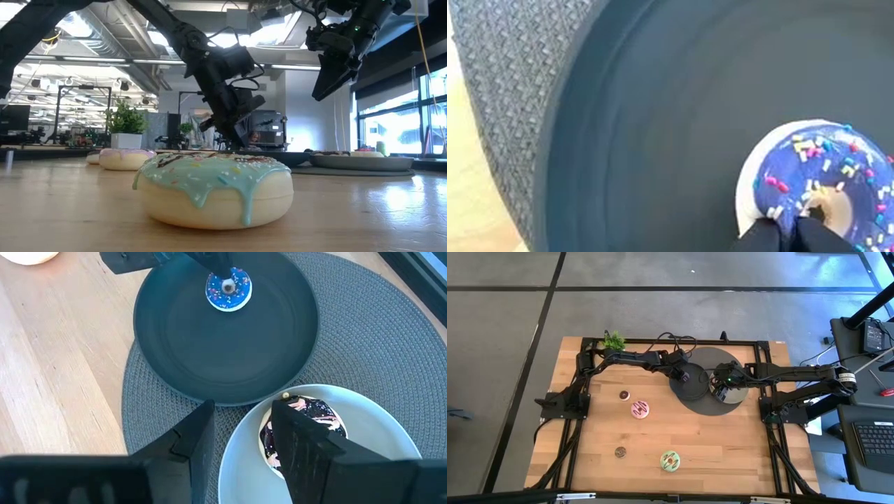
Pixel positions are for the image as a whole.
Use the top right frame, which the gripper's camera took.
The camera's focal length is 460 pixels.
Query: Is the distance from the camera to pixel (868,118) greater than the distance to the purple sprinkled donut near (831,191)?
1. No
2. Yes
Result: 2
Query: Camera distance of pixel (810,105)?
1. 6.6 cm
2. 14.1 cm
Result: 2
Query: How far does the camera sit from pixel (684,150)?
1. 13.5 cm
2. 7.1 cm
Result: 1
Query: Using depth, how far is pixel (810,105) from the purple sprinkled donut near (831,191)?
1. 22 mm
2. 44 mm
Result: 2
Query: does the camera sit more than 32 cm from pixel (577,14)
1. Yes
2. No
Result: 2
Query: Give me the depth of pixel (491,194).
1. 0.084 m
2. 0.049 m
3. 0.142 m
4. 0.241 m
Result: 3
